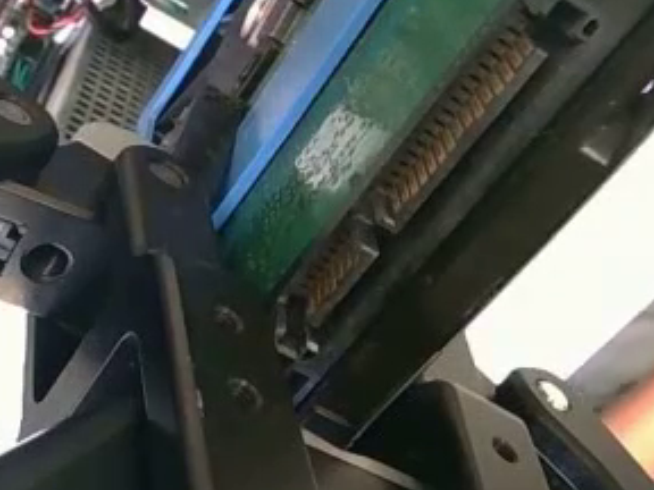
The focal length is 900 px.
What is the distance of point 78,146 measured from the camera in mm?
119

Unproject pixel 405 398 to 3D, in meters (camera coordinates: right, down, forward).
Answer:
(0.010, 0.019, 0.115)

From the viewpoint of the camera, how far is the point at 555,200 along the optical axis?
9.8cm

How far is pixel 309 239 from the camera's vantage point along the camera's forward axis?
0.360 ft

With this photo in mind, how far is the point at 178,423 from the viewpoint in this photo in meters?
0.076

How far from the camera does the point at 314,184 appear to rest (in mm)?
113

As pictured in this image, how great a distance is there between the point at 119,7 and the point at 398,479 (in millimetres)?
290

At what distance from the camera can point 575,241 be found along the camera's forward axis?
510 millimetres

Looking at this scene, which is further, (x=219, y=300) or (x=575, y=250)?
(x=575, y=250)

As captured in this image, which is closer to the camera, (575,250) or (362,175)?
(362,175)

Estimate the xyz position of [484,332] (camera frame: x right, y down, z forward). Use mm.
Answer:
(92, 51, 548)

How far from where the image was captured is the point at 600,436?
0.121m

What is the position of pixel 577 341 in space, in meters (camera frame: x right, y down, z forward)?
(0.148, 0.057, 0.556)

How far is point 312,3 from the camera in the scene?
141 millimetres

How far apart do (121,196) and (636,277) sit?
0.468m

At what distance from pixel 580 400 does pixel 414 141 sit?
48 millimetres

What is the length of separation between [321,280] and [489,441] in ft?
0.086

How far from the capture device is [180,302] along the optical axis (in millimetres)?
89

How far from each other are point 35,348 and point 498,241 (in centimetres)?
5.7

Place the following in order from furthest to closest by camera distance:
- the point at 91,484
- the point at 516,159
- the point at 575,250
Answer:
the point at 575,250
the point at 516,159
the point at 91,484

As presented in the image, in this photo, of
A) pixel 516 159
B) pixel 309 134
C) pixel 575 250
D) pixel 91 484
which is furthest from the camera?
pixel 575 250

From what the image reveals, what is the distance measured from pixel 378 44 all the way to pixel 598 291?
0.449 meters
